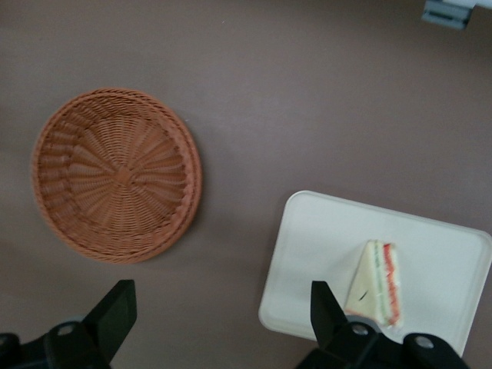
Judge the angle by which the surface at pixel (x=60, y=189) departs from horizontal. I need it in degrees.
54
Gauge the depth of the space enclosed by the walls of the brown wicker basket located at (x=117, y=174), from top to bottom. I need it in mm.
45
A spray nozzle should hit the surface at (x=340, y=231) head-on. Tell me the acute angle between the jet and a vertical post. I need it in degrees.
0
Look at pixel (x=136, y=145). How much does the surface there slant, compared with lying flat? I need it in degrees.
0
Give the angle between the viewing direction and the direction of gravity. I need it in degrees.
5
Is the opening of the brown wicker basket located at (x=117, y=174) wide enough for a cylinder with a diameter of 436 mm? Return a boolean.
False
